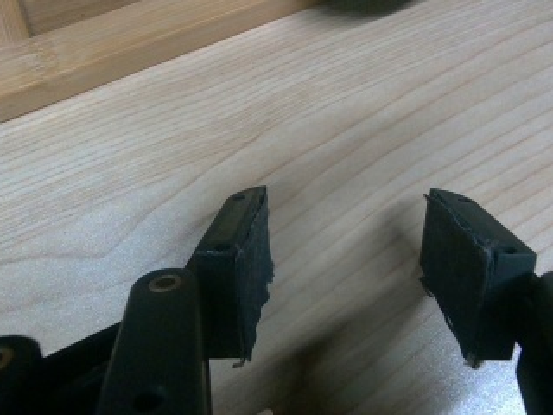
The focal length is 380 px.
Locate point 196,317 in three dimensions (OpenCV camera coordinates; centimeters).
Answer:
(-1.3, 1.7, 6.1)

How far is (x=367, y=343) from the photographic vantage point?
99 millimetres

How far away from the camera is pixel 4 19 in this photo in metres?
0.139

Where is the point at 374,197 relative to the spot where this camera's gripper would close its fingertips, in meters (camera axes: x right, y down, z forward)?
(0.010, -0.011, 0.002)

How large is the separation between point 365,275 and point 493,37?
0.349ft

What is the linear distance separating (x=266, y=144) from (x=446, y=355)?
0.082 metres

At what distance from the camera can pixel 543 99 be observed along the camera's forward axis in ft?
0.405

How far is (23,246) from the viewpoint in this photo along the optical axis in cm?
11.7

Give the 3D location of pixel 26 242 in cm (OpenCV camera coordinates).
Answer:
(-7.3, 1.0, 11.8)

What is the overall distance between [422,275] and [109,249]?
9.1 cm

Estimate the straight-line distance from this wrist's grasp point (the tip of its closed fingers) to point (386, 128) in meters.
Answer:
0.039

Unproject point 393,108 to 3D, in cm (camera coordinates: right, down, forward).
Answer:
(4.0, -3.4, 12.6)

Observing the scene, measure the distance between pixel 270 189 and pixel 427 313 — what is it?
0.059 metres

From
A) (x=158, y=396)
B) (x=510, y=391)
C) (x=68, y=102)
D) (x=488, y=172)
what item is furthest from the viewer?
(x=68, y=102)

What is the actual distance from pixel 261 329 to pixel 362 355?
0.028m

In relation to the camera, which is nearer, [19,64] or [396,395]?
[396,395]

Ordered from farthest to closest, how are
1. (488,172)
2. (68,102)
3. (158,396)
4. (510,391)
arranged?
(68,102), (488,172), (510,391), (158,396)

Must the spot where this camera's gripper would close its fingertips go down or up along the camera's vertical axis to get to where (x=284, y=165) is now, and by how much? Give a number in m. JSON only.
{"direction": "up", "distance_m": 0.021}

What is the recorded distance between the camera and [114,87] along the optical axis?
5.42 inches

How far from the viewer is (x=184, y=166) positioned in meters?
0.124

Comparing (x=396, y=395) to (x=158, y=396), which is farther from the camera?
(x=396, y=395)

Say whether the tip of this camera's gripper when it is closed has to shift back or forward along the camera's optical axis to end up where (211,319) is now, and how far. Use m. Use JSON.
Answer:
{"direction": "back", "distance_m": 0.039}

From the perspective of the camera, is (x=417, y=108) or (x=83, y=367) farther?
(x=417, y=108)

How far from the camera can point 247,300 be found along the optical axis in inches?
3.01

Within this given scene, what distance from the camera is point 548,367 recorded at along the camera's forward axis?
5.5 cm

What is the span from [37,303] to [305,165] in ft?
0.282

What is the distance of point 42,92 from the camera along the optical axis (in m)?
0.131
